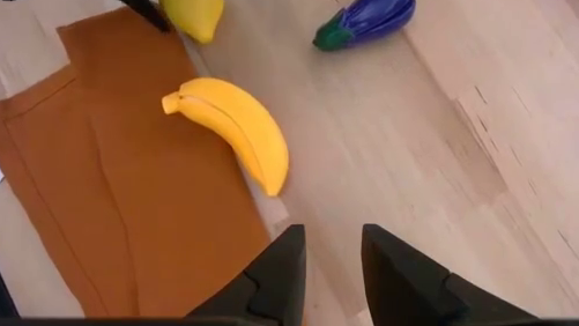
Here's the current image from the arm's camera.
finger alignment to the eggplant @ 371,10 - 3.4 centimeters right, 7.1 centimeters up.
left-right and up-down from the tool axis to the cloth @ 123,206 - 13.7 centimeters left, 5.6 centimeters down.
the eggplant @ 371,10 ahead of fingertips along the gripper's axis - 17.7 centimeters.
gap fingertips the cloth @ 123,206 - 20.3 centimeters.
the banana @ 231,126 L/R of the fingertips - Left.
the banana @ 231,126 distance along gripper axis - 14.2 centimeters.
